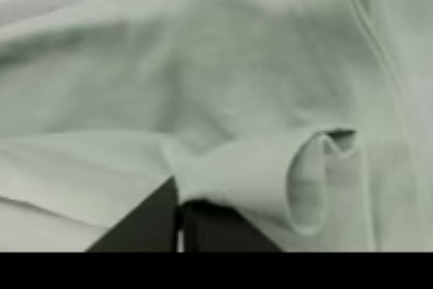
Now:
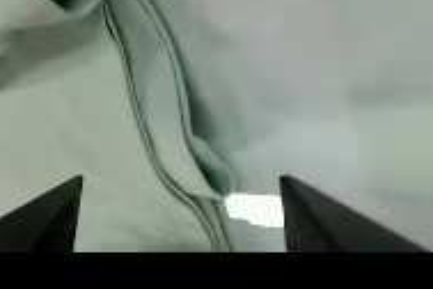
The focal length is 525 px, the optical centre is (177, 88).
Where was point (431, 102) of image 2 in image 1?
out of view
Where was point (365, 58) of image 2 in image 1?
out of view
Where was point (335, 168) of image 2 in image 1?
out of view
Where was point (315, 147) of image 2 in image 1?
out of view
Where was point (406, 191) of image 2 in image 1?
out of view
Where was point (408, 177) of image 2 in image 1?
out of view
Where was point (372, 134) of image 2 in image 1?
out of view
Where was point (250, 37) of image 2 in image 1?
out of view
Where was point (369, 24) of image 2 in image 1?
out of view
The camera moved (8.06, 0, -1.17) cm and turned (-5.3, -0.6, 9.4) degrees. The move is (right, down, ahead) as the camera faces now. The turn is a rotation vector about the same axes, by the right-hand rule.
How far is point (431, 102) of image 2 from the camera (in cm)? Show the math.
Match in image 1: out of view, so can't triangulate
Depth by eye ~ 15.9 cm
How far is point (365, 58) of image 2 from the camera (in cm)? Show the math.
Match in image 1: out of view, so can't triangulate
Depth by eye ~ 16.4 cm
